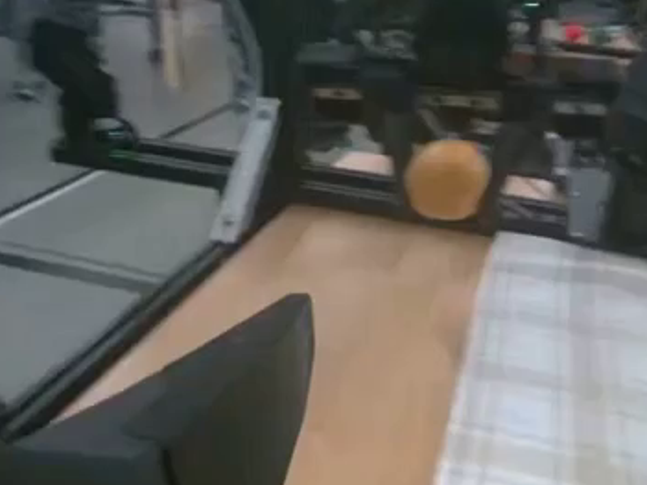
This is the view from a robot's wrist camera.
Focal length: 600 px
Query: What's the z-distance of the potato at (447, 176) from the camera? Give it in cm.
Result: 30.4
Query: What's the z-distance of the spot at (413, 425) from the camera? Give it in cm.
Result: 35.7
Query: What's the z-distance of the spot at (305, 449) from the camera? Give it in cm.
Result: 34.3
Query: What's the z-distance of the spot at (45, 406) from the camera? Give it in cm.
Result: 36.8
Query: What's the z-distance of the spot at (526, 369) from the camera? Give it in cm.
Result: 39.4
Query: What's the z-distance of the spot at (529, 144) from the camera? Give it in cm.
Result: 33.0
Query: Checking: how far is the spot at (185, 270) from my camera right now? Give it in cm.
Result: 51.7
